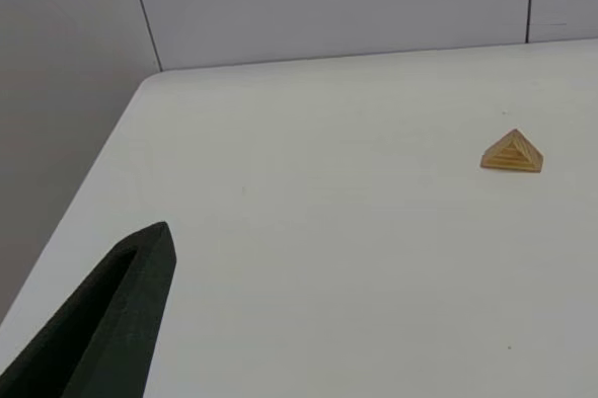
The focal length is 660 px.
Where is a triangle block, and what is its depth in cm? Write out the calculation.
Location: (514, 155)
Endpoints: (490, 147), (539, 152)
Apparent size = sqrt((539 - 490)**2 + (152 - 147)**2) = 49 px
Real size ~ 3.9 cm
Distance = focal length * real size / apparent size = 660 * 3.9 / 49 = 52.5 cm
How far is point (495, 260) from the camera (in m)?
0.441
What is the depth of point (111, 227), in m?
0.497
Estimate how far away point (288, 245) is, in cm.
46.7
